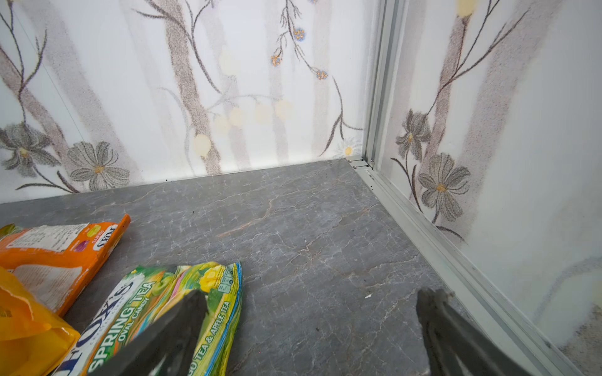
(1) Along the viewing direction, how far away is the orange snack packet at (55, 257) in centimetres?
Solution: 25.7
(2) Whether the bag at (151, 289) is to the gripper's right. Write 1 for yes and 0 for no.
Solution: 0
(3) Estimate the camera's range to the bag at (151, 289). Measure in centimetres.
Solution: 21.3
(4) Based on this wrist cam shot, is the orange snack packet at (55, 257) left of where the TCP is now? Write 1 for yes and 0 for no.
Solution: 1
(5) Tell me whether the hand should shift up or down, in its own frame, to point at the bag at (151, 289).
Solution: down
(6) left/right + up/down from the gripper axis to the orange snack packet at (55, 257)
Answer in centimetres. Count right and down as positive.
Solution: (-30.3, 10.6)
